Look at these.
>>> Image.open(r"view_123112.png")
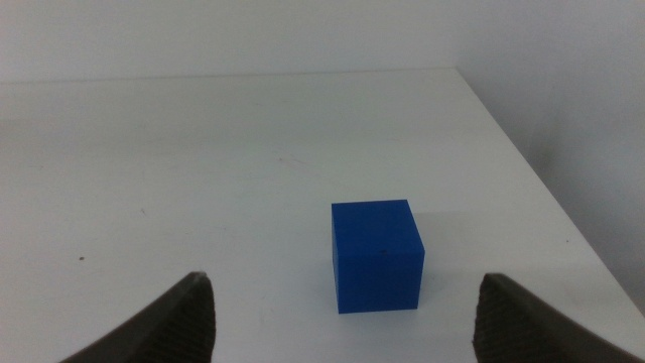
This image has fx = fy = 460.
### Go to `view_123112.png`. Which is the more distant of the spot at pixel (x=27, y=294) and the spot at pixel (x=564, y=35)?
spot at pixel (x=564, y=35)

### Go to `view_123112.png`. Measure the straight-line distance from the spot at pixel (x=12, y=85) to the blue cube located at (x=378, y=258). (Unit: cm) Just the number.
56.7

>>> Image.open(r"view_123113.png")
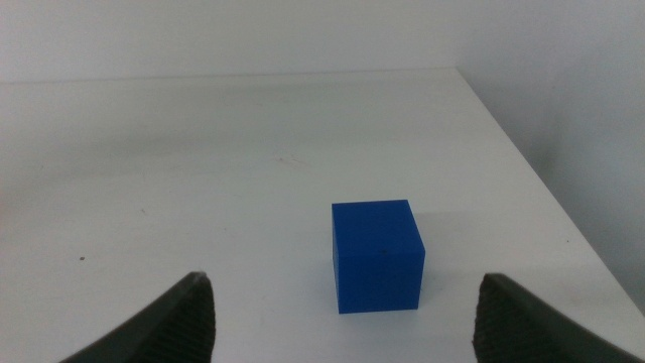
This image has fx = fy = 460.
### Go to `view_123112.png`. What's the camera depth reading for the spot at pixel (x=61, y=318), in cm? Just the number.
28.9

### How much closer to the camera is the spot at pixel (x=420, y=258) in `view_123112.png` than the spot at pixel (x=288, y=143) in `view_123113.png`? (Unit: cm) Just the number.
20.6

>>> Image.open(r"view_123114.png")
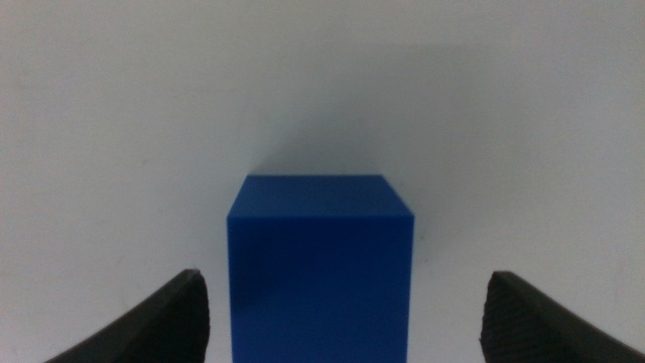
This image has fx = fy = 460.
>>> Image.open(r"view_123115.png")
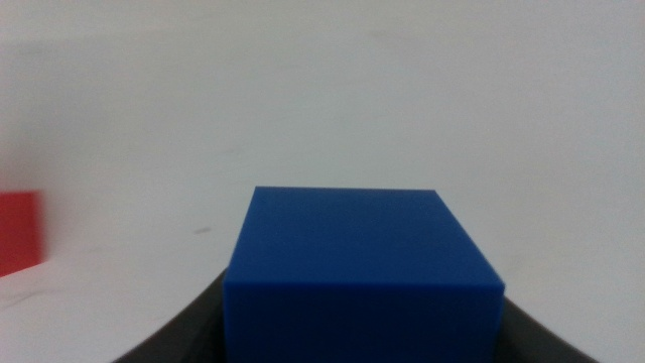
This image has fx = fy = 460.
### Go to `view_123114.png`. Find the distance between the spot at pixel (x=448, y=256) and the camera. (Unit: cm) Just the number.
18.3

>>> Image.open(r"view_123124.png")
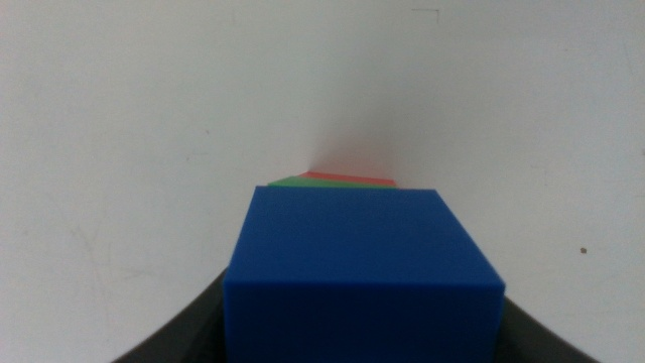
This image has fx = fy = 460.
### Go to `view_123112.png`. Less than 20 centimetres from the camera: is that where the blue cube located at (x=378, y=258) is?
nope

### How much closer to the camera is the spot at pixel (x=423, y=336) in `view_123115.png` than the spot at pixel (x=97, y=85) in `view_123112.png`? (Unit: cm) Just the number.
49.5

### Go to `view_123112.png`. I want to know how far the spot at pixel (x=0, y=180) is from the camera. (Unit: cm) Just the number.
41.3

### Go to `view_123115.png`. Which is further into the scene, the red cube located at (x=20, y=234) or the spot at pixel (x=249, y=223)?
red cube located at (x=20, y=234)

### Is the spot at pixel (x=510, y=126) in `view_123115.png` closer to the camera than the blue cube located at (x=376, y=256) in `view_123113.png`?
nope

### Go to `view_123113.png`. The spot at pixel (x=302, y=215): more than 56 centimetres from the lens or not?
nope

